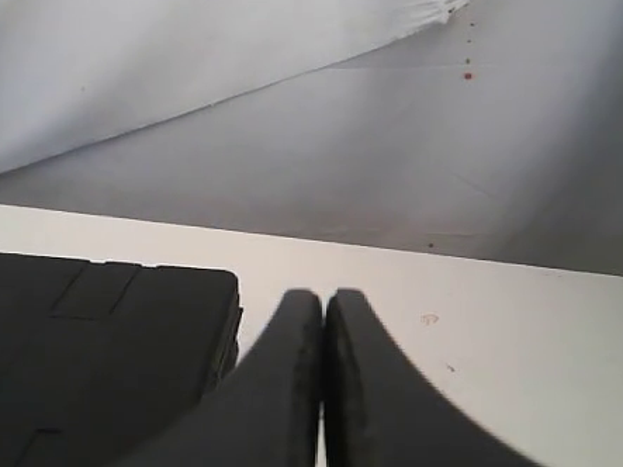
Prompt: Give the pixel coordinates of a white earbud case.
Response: Not found.

